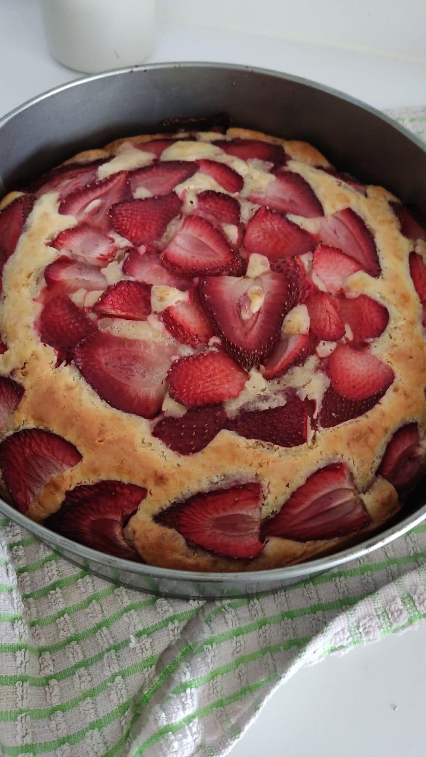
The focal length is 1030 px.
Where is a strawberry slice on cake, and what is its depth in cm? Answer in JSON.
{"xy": [220, 521], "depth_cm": 45.9}
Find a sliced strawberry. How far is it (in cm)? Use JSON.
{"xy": [321, 508], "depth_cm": 46.8}
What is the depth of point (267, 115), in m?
0.585
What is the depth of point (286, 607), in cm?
48.3
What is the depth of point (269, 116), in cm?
58.6
